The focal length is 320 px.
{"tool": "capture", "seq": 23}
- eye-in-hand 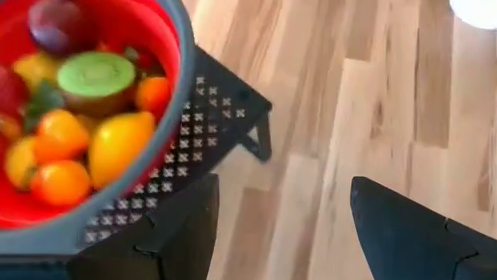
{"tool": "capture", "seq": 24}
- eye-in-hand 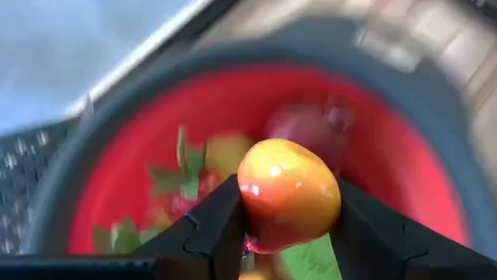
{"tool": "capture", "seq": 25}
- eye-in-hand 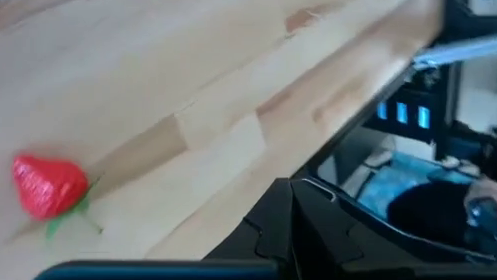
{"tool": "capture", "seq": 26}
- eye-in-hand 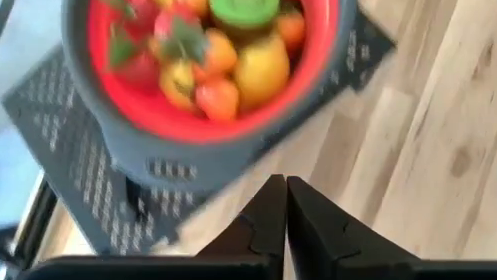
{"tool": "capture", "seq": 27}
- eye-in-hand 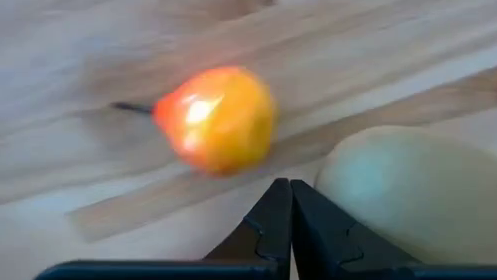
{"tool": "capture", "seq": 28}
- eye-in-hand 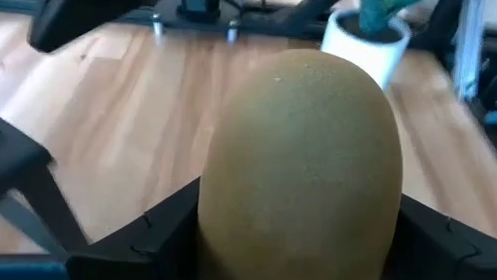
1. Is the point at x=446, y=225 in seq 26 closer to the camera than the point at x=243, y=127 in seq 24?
no
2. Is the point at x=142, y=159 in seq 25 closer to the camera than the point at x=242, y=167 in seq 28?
no
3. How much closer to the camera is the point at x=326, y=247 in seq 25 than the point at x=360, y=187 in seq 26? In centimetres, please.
32.1 cm
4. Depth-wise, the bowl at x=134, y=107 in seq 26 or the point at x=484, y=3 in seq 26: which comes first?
the bowl at x=134, y=107 in seq 26
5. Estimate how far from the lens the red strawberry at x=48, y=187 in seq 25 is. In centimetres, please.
roughly 16.1 cm
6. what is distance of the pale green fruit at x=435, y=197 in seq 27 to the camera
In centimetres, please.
roughly 10.6 cm
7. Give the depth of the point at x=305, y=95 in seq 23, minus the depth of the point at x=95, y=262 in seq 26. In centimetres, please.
37.3 cm
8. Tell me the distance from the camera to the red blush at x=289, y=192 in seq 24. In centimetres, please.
roughly 8.7 cm
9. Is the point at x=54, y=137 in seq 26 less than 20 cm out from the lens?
no
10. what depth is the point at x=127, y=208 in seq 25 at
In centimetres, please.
roughly 22.1 cm
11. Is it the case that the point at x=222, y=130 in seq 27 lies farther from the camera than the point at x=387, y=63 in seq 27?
no
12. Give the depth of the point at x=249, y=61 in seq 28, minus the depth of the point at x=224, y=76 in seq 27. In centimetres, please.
35.6 cm
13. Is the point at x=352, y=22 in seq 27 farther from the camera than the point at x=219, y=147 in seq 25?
no
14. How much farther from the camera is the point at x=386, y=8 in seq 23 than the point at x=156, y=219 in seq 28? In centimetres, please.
36.7 cm
